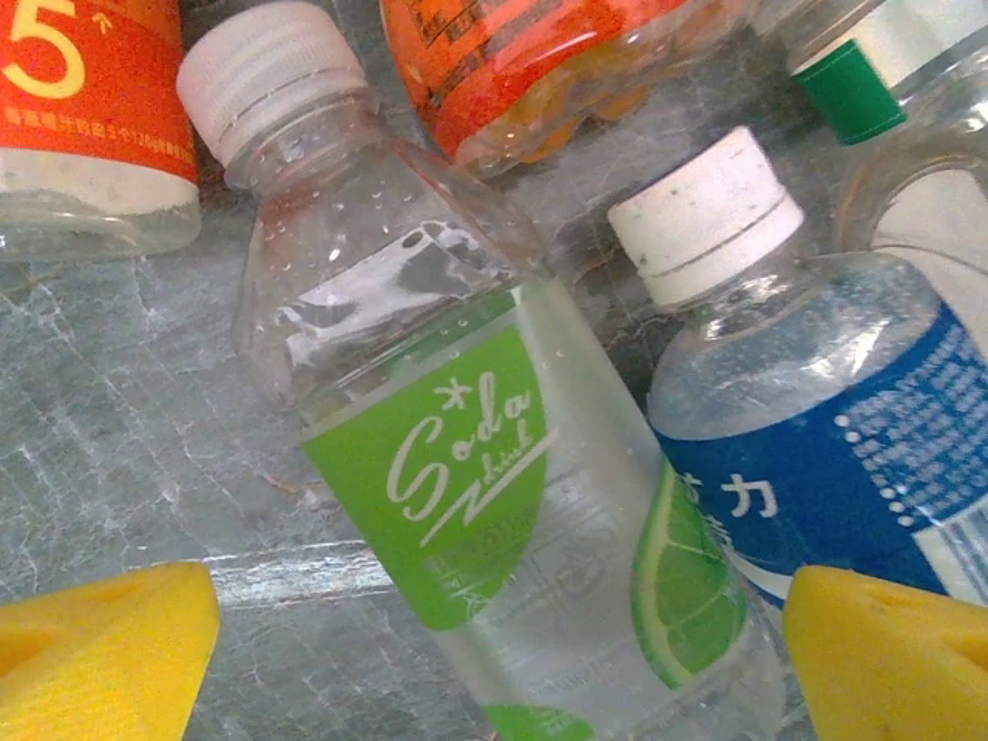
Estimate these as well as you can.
If the blue-labelled bottle at [842, 448] and the green-labelled soda bottle at [494, 463] swapped places, which way would the blue-labelled bottle at [842, 448] have to move across the image, right or left?
Answer:
left
If this photo were rotated 90 degrees counterclockwise, would the blue-labelled bottle at [842, 448] be below or above the green-labelled soda bottle at [494, 463]?
Answer:
above
